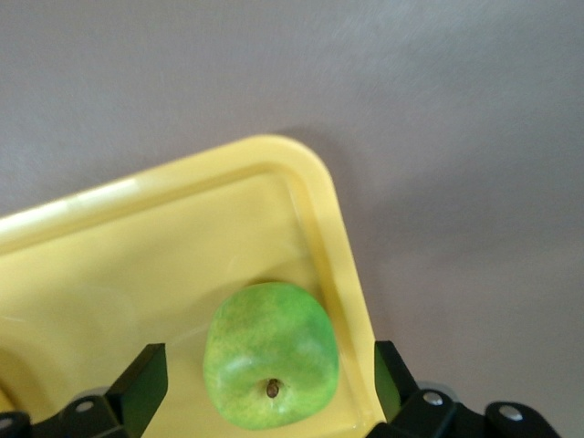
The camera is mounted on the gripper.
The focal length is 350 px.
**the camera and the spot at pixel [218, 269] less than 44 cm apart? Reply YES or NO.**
YES.

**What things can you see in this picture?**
An apple, a tray, gripper fingers and a grey surface.

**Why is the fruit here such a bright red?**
The fruit is actually green, not red.

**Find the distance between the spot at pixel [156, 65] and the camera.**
20.1 cm.

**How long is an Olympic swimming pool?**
An Olympic swimming pool is 50 metres long.

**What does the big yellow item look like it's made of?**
It seems to be made of smooth, shiny plastic.

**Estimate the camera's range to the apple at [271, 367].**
17.8 cm.

